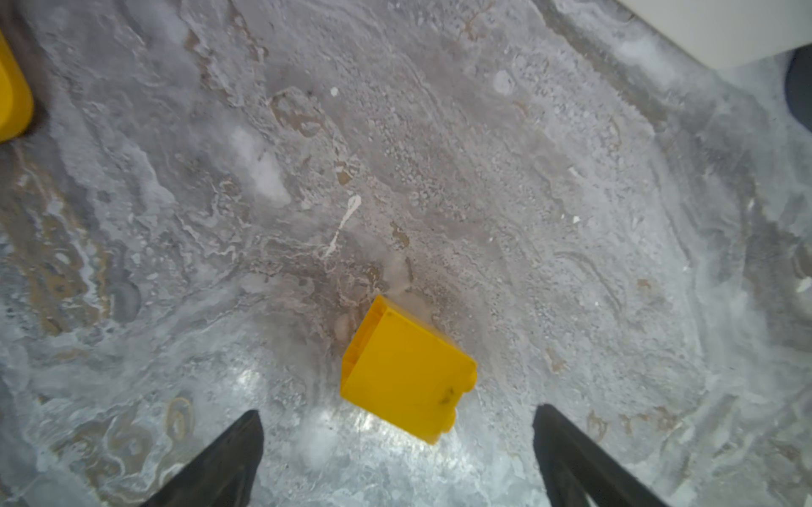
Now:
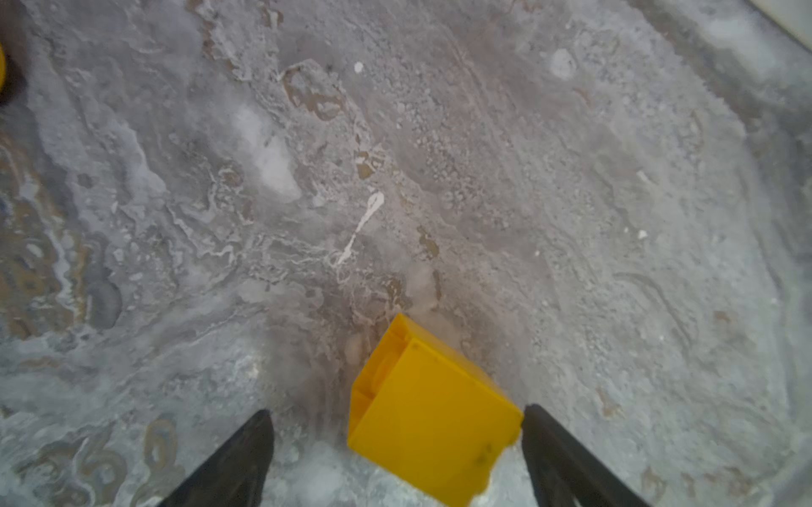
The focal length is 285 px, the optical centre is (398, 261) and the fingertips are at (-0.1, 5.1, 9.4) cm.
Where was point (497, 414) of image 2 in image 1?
[457, 364]
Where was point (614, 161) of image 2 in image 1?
[550, 160]
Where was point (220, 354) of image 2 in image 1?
[228, 338]
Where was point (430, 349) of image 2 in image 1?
[401, 316]
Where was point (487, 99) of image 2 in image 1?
[442, 113]
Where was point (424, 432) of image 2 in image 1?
[400, 381]
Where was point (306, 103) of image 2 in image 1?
[291, 123]
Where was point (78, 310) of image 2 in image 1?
[102, 308]
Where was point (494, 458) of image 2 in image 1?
[456, 399]
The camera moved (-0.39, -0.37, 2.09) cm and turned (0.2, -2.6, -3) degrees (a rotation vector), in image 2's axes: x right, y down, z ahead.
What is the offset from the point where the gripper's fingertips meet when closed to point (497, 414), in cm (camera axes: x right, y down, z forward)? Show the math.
Match in image 1: (457, 364)
Lens distortion: small
With the camera's turn undone = (457, 364) rotated by (-0.2, 2.6, 3) degrees = (465, 369)
Disparity in y = 369 − 414 = -45 px
Pixels from centre = 369 − 261 = 108 px
Depth = (focal length × move down − pixels from centre × move ahead) ÷ disparity = (285 × (-0.37) − 108 × 2.09) ÷ (-45) = (-105.45 − 225.72) ÷ (-45) = -331.17 ÷ (-45) = 7.4 cm
Right of the camera ≈ 2.6 cm
Down from the camera ≈ 3.7 cm
Offset = (right, down, depth) − fingertips = (2.6, 3.7, 7.4) − (-0.1, 5.1, 9.4) = (2.7, -1.4, -2.0) cm
Would the fingertips close on that exact spot? no
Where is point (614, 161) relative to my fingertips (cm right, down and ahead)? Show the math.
Match in image 1: (550, 160)
Lens distortion: small
With the camera's turn undone = (550, 160) rotated by (-0.2, 2.6, 3) degrees = (572, 167)
Disparity in x = 572 − 614 = -42 px
Pixels from centre = 572 − 398 = 174 px
Depth = (focal length × move right − pixels from centre × move ahead) ÷ disparity = (285 × (-0.39) − 174 × 2.09) ÷ (-42) = (-111.15 − 363.66) ÷ (-42) = -474.81 ÷ (-42) = 11.3 cm
Right of the camera ≈ 8.6 cm
Down from the camera ≈ -3.7 cm
Offset = (right, down, depth) − fingertips = (8.6, -3.7, 11.3) − (-0.1, 5.1, 9.4) = (8.7, -8.8, 1.9) cm
Would the fingertips close on that exact spot? no
